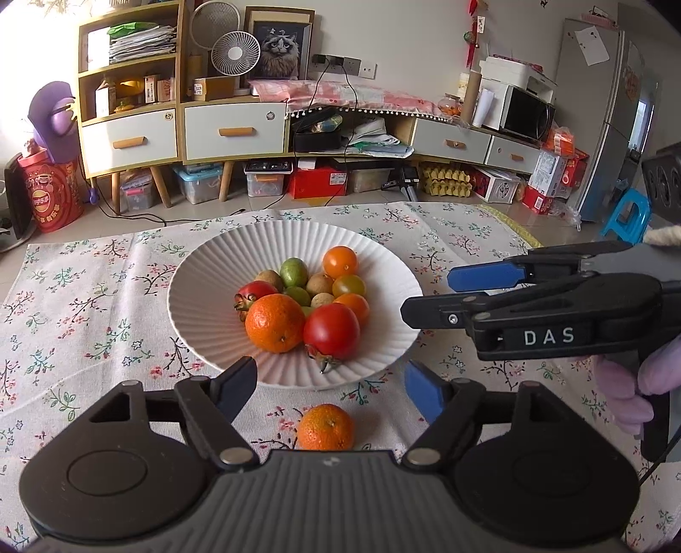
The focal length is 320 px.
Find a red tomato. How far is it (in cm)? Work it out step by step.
Position in the image: (332, 327)
Edges: (316, 308), (345, 359)
Span in pixels = √((345 - 316)² + (359 - 308)²) = 59 px
True span ≈ 3.9 cm
Distance = focal length · true span / span in pixels = 320 · 3.9 / 59 = 21.2 cm
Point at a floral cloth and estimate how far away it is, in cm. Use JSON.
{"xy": [84, 317], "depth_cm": 24.0}
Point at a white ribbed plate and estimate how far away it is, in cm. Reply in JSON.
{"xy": [207, 281], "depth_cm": 26.3}
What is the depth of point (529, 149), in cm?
141.9
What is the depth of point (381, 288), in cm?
28.7
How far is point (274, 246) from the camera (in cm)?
32.0
